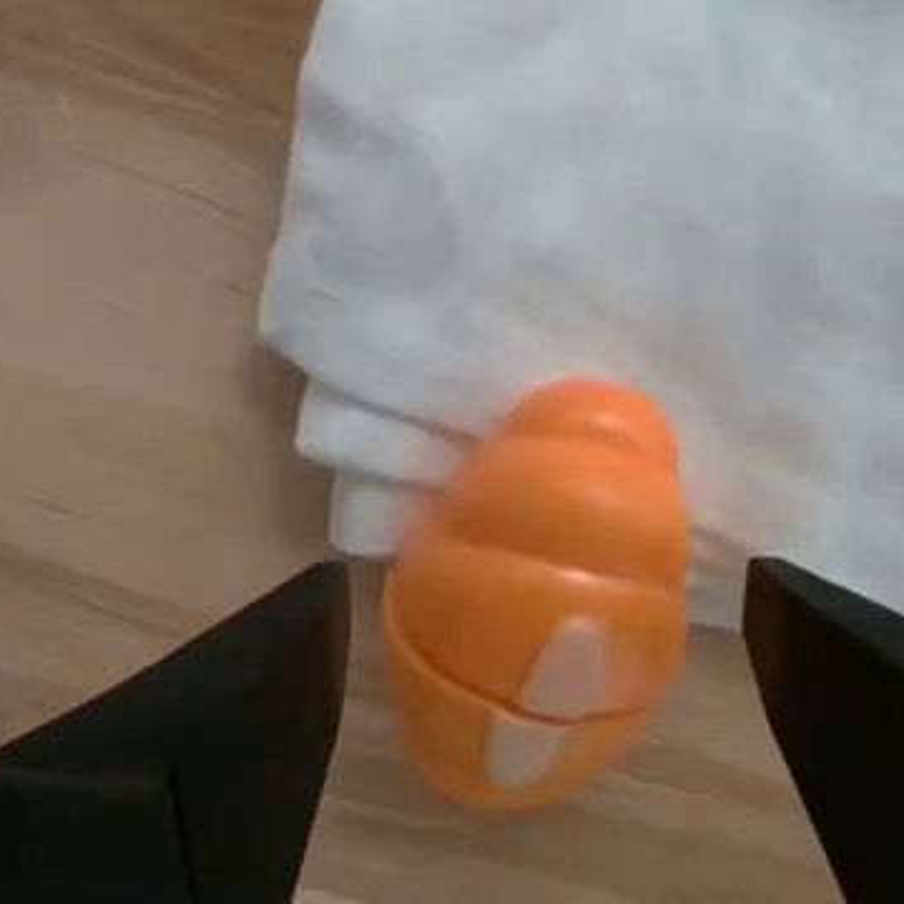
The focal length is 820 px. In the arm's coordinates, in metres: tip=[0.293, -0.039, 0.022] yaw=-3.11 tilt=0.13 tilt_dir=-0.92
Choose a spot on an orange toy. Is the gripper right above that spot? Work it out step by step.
Orange toy: pixel (533, 616)
Going straight down, the gripper lands at: (559, 591)
Gap right in the image ≈ -0.004 m
Gap up in the image ≈ -0.002 m
Image right, in the arm's axes = (cos(yaw), sin(yaw)) = (cos(-3.11), sin(-3.11)) = (-1.000, -0.032)
Image up, in the arm's axes = (-sin(yaw), cos(yaw)) = (0.032, -1.000)
Move = gap right * image right + gap up * image up = -0.004 * (-1.000, -0.032) + (-0.002) * (0.032, -1.000) = (0.004, 0.002) m
New position = tip + move = (0.293, -0.039) + (0.004, 0.002) = (0.297, -0.037) m
Length of the move = sqrt(0.004^2 + 0.002^2) = 0.004 m
Lined up (within 0.02 m)? 0.004 < 0.02, so yes
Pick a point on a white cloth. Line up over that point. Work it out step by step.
White cloth: pixel (802, 212)
Going straight down, the gripper lands at: (559, 591)
Gap right in the image ≈ 0.034 m
Gap up in the image ≈ 0.049 m
Image right, in the arm's axes = (cos(yaw), sin(yaw)) = (cos(-3.11), sin(-3.11)) = (-1.000, -0.032)
Image up, in the arm's axes = (-sin(yaw), cos(yaw)) = (0.032, -1.000)
Move = gap right * image right + gap up * image up = 0.034 * (-1.000, -0.032) + 0.049 * (0.032, -1.000) = (-0.032, -0.050) m
New position = tip + move = (0.293, -0.039) + (-0.032, -0.050) = (0.261, -0.089) m
Length of the move = sqrt((-0.032)^2 + (-0.050)^2) = 0.059 m
Already lined up (within 0.02 m)? 0.059 >= 0.02, so no
